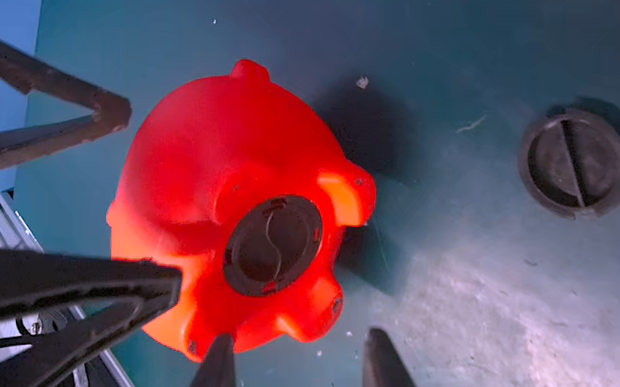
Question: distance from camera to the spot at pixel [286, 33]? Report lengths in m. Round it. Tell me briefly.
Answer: Close to 0.27 meters.

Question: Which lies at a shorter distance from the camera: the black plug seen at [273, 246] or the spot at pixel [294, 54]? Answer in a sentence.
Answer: The black plug seen at [273, 246] sits closer.

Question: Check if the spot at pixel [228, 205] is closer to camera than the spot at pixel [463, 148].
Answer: Yep.

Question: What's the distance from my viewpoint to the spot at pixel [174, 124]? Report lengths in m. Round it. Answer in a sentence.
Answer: The depth is 0.19 meters.

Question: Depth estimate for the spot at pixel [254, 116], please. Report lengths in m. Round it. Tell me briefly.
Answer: 0.19 meters from the camera.

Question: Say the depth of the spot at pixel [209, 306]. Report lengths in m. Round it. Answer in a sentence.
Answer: It's about 0.19 meters away.

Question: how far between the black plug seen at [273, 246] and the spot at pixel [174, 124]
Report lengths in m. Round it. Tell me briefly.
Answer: Approximately 0.06 meters.

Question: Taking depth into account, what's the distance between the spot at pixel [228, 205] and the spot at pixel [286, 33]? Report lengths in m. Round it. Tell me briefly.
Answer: About 0.13 meters apart.

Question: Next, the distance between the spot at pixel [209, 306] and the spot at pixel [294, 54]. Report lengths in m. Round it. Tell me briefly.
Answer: About 0.14 meters, straight-line.

